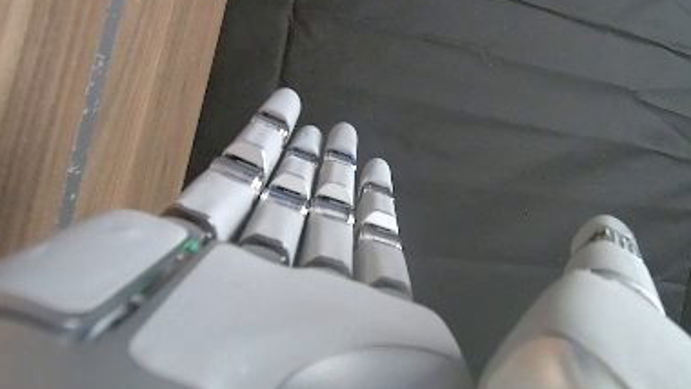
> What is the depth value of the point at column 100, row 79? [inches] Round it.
11 in, roughly.
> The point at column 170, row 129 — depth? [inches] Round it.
I'd say 17 in.
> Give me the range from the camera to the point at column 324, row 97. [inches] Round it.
Estimated at 22 in.
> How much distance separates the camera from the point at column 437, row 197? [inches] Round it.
Looks like 23 in.
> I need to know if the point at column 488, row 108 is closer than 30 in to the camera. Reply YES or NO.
YES.
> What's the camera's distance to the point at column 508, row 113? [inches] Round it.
23 in, roughly.
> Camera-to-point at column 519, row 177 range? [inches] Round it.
24 in, roughly.
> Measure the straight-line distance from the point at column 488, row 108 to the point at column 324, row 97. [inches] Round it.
The distance is about 10 in.
